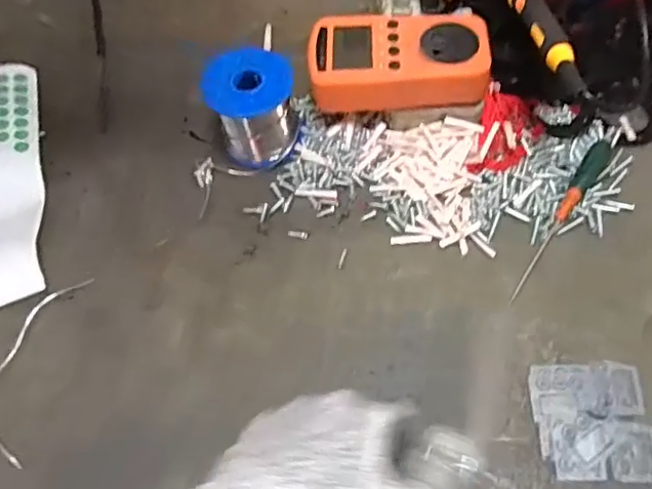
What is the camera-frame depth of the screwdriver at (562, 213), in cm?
41.4
